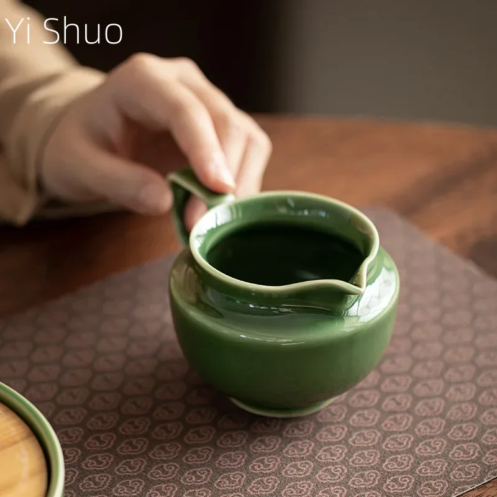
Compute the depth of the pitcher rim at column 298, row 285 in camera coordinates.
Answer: 36.5 centimetres.
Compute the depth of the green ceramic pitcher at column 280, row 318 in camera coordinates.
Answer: 37.3 centimetres.
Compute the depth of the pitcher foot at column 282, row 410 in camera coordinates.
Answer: 41.3 centimetres.
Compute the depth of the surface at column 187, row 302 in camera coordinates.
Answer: 38.9 centimetres.
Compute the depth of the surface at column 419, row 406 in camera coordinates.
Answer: 42.0 centimetres.
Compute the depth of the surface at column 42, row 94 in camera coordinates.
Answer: 56.2 centimetres.
